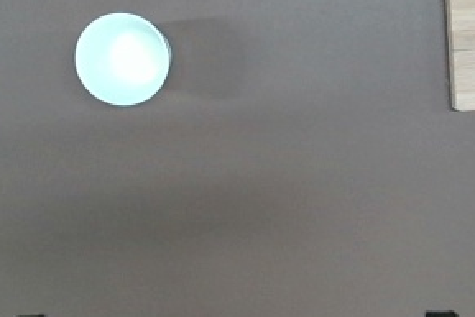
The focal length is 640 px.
the white cup near (122,56) z distance from camera - 55.6 centimetres
the white cup near (122,56) span across - 7.7 centimetres
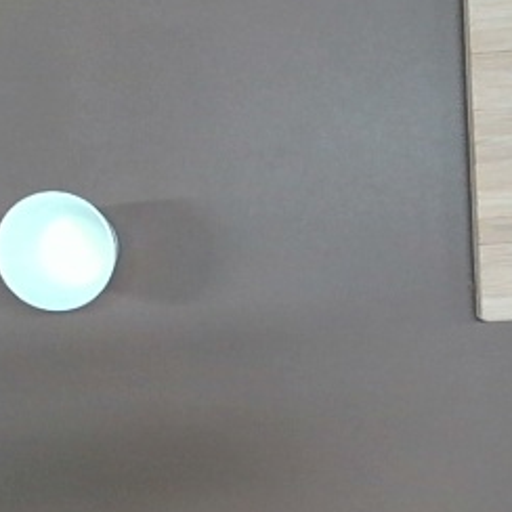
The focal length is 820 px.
the white cup near (55,248) z distance from camera - 55.5 centimetres
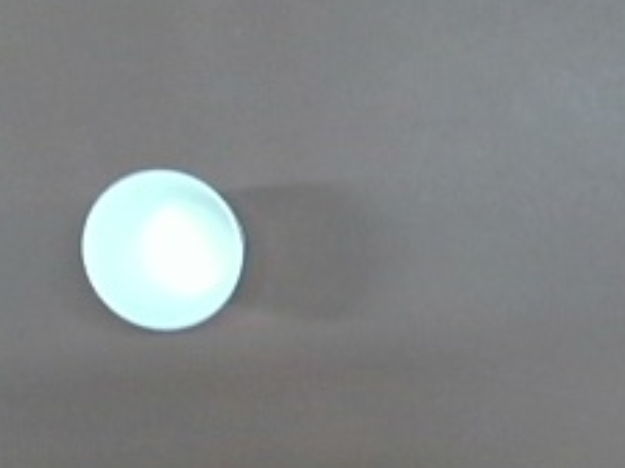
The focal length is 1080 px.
the white cup near (160,235) z distance from camera - 54.9 centimetres
